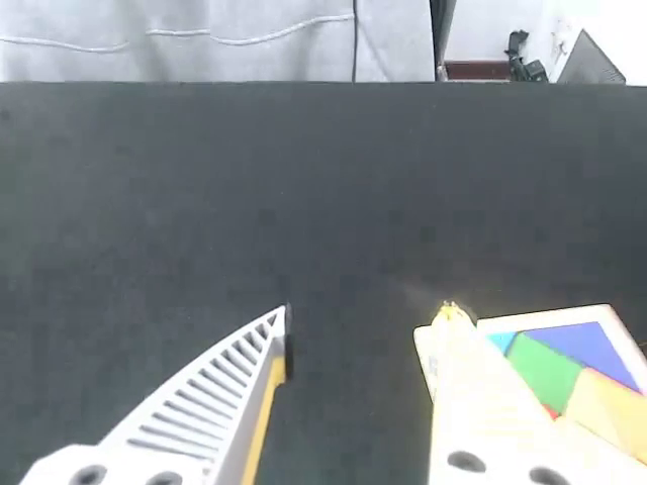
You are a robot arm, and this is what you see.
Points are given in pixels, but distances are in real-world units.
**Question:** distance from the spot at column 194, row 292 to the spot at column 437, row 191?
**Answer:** 20.4 centimetres

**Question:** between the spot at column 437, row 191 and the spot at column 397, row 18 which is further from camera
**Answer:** the spot at column 397, row 18

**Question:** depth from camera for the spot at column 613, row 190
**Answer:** 36.2 centimetres

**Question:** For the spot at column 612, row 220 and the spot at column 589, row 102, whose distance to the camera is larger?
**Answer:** the spot at column 589, row 102

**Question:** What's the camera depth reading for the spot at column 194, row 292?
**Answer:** 31.8 centimetres

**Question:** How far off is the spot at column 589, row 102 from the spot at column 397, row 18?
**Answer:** 29.9 centimetres

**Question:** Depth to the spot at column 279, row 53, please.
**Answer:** 65.4 centimetres

